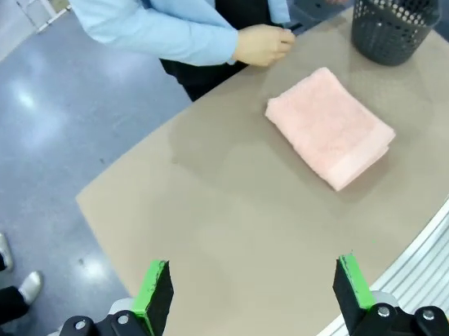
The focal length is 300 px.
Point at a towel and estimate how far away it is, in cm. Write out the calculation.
Location: (330, 127)
Endpoints: (291, 88), (369, 165)
Span in pixels = √((369 - 291)² + (165 - 88)²) = 110 px
Physical span ≈ 24.4 cm
Depth = focal length × physical span / span in pixels = 300 × 24.4 / 110 = 66.5 cm
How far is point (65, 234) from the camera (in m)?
1.513
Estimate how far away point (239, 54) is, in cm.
59.1
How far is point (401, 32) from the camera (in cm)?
58.8
